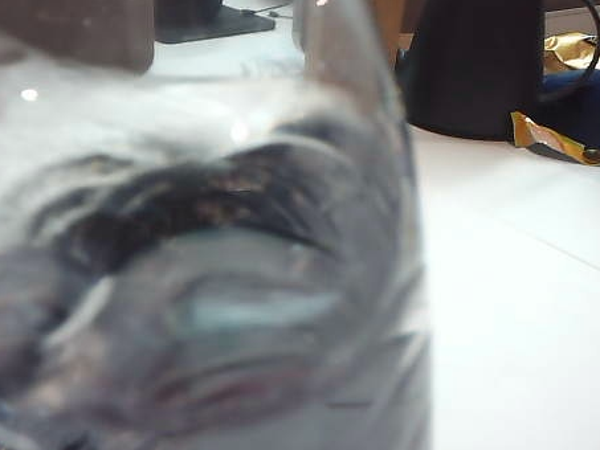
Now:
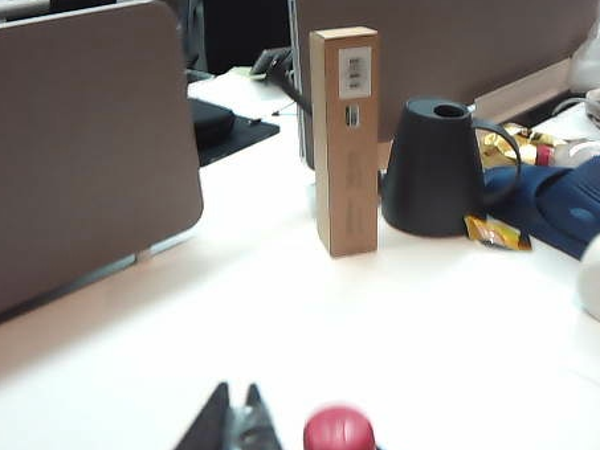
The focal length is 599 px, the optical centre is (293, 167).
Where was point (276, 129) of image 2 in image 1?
[271, 24]
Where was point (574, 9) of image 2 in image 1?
out of view
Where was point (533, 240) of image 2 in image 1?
out of view
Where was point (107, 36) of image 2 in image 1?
out of view
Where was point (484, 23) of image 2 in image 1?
out of view
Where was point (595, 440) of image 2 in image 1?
out of view
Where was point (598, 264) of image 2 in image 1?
out of view
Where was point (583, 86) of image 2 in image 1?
out of view
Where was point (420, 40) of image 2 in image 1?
out of view
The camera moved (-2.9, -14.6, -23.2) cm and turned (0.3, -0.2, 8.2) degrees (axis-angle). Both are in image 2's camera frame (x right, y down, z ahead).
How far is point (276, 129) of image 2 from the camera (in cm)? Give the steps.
Match in image 1: (271, 24)
Lens distortion: small
With the camera's turn undone = (271, 24) rotated by (-0.3, 0.2, -8.2) degrees = (253, 32)
Parallax in y = 32 − 129 = -97 px
Pixels from centre = 32 − 167 = -135 px
Depth = (focal length × move down − pixels from centre × move ahead) / parallax = (599 × (-14.6) − (-135) × (-23.2)) / (-97) = (-8745.4 − 3132) / (-97) = -11877.4 / (-97) = 122.4 cm
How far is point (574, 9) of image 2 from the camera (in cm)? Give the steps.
Match in image 1: out of view, so can't triangulate
Estimated depth ≈ 132.0 cm
